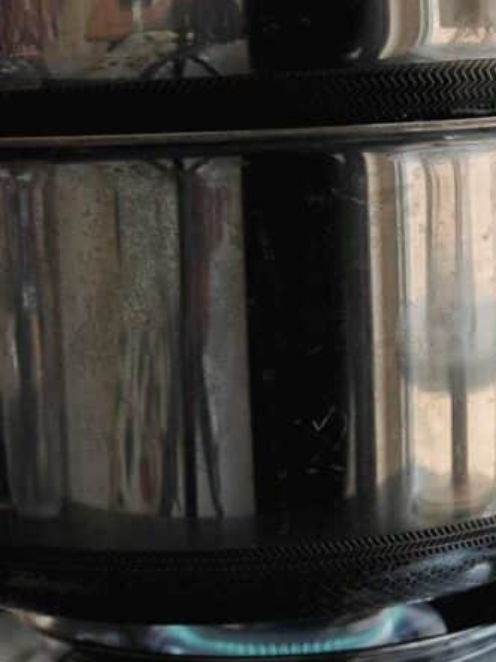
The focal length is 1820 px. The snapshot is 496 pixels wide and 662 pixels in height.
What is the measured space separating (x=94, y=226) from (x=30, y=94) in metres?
0.05

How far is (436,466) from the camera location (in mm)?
588

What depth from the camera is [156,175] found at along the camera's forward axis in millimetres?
562

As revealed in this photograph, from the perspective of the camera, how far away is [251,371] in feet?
1.87

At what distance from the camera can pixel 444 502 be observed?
0.59 m

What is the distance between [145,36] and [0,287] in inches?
3.7

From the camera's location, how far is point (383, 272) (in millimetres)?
572

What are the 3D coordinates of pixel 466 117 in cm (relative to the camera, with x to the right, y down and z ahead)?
(7, -7, 58)

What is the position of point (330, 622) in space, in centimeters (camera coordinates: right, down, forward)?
(3, 11, 68)

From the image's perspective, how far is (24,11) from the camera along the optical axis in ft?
1.84

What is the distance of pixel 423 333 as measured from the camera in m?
0.58

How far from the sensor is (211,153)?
559 millimetres

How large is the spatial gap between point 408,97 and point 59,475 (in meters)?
0.16

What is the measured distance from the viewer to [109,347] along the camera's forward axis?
57 centimetres

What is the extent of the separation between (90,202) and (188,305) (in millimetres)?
44

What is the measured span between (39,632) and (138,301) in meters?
0.20

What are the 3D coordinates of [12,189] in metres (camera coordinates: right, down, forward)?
(-0.07, -0.04, 0.58)
